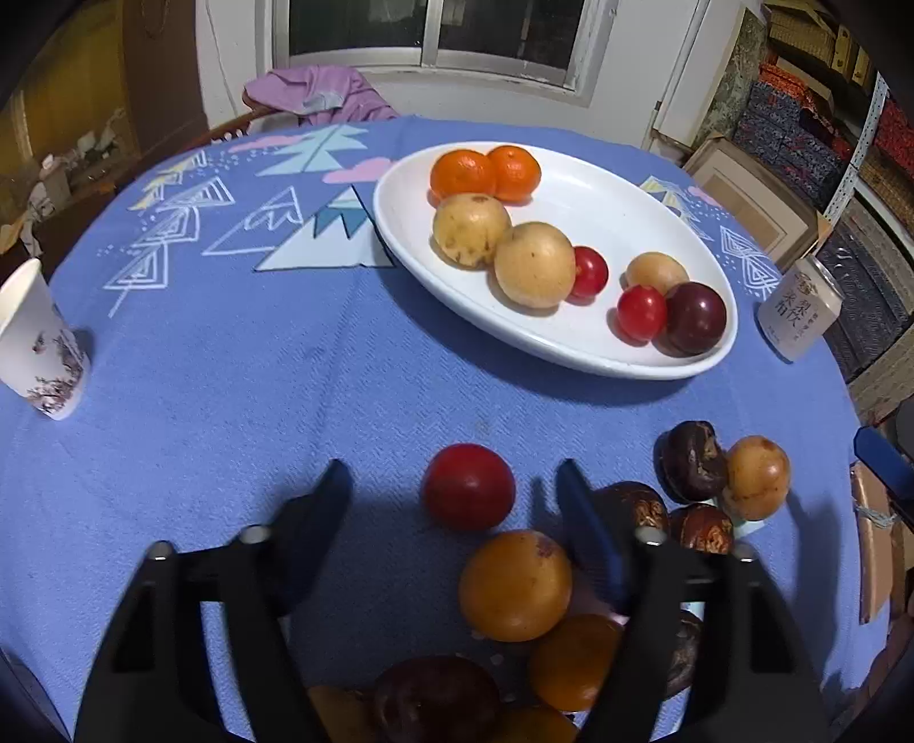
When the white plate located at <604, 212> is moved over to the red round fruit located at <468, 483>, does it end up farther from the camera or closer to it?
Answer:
closer
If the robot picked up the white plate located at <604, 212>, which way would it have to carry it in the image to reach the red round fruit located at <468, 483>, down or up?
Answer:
down
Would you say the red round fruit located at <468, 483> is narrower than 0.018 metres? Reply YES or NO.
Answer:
NO
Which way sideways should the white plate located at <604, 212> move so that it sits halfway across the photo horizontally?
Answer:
left
